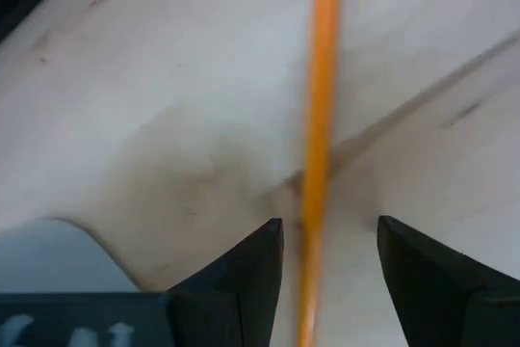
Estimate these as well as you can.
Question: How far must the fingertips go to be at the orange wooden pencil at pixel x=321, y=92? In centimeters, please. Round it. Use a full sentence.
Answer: The straight-line distance between the gripper tips and the orange wooden pencil at pixel x=321, y=92 is 5 cm.

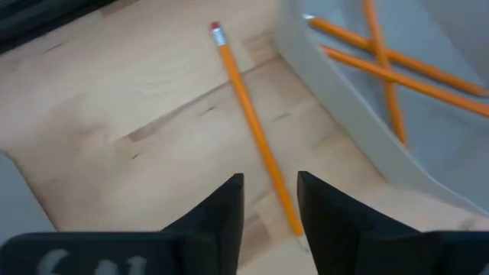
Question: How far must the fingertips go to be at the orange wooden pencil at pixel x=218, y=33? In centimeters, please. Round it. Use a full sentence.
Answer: The straight-line distance between the gripper tips and the orange wooden pencil at pixel x=218, y=33 is 13 cm.

